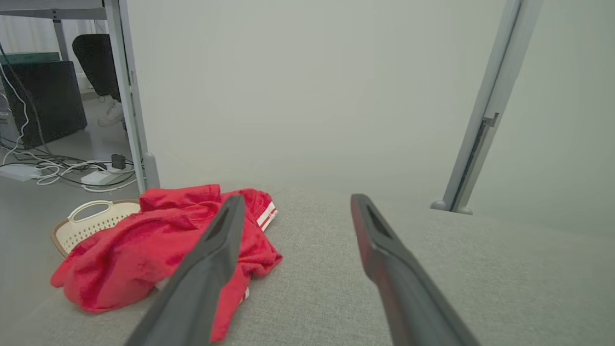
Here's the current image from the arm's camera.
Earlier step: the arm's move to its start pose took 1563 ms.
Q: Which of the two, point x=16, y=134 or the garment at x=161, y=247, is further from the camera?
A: Point x=16, y=134
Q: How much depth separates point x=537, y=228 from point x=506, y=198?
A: 28.6 centimeters
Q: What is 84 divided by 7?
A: 12.
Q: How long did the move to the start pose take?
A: The move to the start pose took 1563 ms.
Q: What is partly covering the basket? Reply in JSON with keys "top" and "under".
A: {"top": "red cloth", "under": "basket"}
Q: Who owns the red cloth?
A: Can't tell from the photo.
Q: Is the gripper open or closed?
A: Open.
